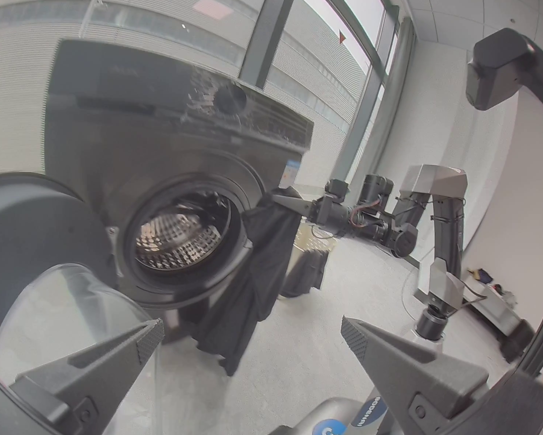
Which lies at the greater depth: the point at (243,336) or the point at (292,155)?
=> point at (292,155)
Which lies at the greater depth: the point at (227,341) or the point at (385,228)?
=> point at (227,341)
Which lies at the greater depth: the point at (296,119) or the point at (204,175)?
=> point at (296,119)
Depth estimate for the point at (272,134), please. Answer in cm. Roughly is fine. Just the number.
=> 43
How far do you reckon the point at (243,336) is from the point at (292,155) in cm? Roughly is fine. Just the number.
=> 50
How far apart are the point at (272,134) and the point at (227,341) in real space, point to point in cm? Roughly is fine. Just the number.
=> 54
